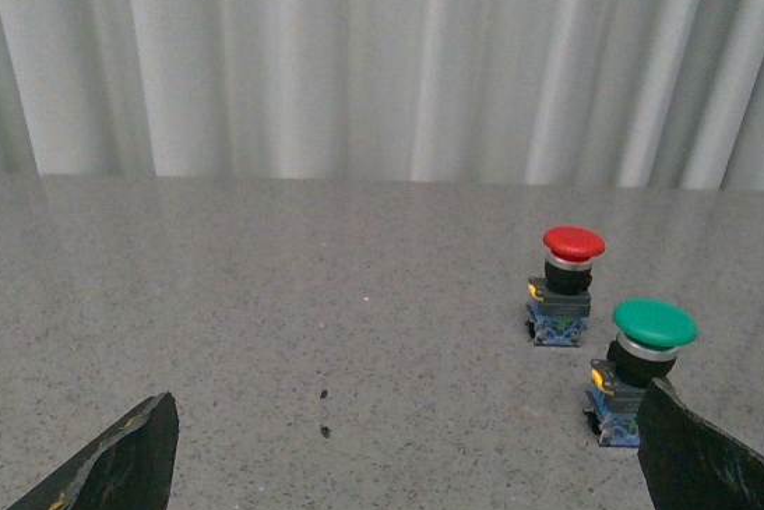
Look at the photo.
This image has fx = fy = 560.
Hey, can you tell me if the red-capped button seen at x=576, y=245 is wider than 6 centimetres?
no
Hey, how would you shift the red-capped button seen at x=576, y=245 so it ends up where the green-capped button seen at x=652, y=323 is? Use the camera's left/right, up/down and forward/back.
right: 0.6 centimetres; down: 4.5 centimetres; back: 7.8 centimetres
